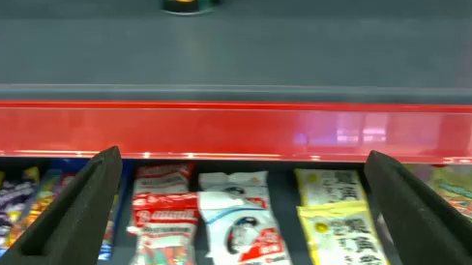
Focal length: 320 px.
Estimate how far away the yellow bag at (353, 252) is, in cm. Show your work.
Physical size ≈ 10.5 cm
Edges: (313, 264), (380, 245)
Size in pixels = √((380 − 313)² + (264 − 245)²) = 70 px
Depth = focal length × physical size ÷ size in pixels = 320 × 10.5 ÷ 70 = 48.0 cm
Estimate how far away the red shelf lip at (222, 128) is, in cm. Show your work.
Physical size ≈ 3.5 cm
Edges: (222, 102), (222, 159)
Size in pixels = 159 − 102 = 57 px
Depth = focal length × physical size ÷ size in pixels = 320 × 3.5 ÷ 57 = 19.6 cm
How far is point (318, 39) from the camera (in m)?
0.227
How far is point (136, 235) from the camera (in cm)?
49.9
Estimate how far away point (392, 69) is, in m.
0.201
